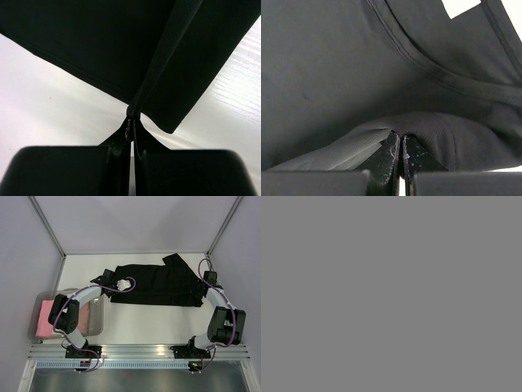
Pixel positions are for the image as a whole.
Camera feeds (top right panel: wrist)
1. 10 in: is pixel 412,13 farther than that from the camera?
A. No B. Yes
A. No
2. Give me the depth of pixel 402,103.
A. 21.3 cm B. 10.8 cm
A. 21.3 cm
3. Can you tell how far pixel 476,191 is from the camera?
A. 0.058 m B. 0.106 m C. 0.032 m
C. 0.032 m
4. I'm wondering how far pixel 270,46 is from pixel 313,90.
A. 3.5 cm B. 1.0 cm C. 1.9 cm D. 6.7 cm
D. 6.7 cm
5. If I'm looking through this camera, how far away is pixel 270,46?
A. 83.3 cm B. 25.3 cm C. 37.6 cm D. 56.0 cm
B. 25.3 cm
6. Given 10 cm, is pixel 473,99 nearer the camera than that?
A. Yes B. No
B. No
